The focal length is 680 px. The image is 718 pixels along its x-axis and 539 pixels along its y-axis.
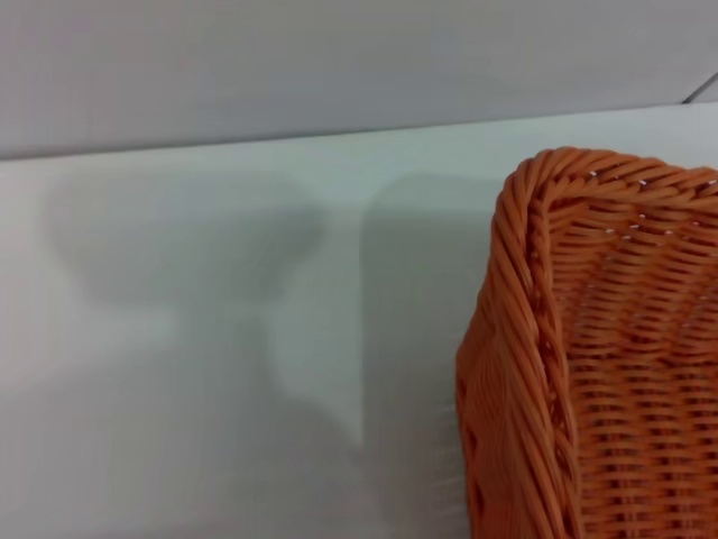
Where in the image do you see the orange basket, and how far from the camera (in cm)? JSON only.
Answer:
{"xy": [595, 361], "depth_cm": 28.2}

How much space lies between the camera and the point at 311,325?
0.892ft

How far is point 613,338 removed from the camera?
0.281m

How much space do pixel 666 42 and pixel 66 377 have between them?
275 millimetres

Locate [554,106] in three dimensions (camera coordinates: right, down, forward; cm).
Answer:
(9.7, -7.9, 32.8)

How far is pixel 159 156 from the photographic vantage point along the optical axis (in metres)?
0.282

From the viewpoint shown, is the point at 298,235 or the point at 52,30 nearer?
the point at 52,30

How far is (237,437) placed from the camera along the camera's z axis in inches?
9.82

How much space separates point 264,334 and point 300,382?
2.3 cm

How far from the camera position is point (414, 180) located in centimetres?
30.7

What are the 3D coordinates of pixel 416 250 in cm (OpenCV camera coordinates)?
(2.8, -0.9, 29.5)

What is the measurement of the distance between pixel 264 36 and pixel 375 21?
0.038 meters

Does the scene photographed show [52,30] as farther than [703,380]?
No

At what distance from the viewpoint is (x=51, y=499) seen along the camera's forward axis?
0.229 meters

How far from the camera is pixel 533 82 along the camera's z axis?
301mm

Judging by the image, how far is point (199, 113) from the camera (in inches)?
10.52

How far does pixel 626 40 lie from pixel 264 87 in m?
0.151
